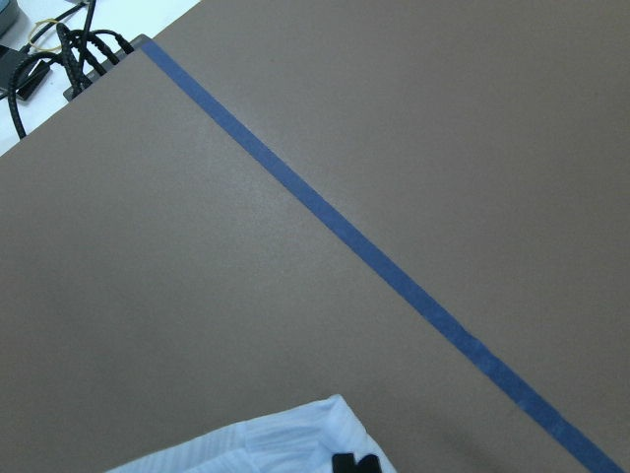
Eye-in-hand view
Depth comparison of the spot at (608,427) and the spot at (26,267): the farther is the spot at (26,267).
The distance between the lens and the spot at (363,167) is 0.255 m.
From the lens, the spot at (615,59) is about 0.261 m away.
